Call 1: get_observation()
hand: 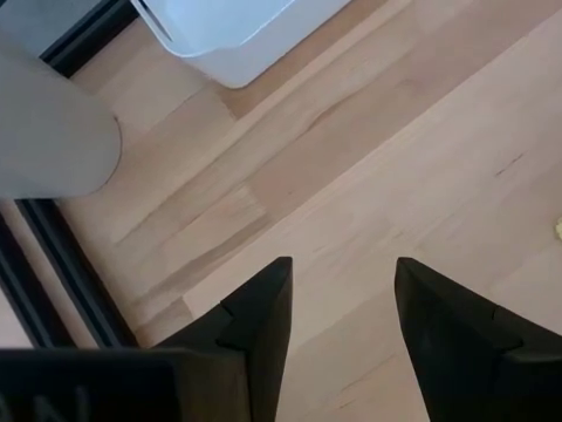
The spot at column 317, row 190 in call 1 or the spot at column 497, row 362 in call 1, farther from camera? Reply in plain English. It's the spot at column 317, row 190 in call 1.
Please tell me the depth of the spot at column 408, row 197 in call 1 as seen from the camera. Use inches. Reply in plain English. Approximately 11.8 in.
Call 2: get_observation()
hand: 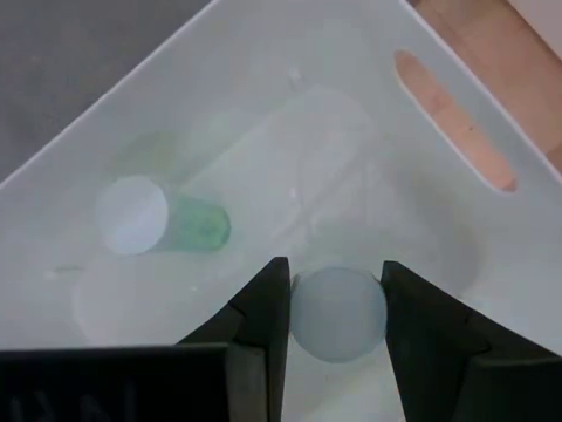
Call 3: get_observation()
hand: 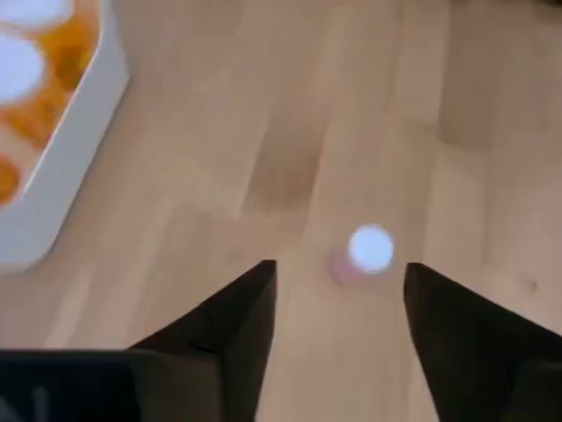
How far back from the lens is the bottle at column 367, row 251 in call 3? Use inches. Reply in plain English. 8.4 in.
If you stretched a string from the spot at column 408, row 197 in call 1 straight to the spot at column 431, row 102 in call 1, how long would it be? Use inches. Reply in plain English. The distance is about 3.1 in.
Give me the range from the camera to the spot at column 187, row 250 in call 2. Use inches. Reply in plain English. 6.3 in, roughly.
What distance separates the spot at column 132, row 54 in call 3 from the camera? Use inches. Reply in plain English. It's 12.3 in away.
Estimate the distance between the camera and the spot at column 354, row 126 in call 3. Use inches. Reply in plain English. It's roughly 12.3 in from the lens.
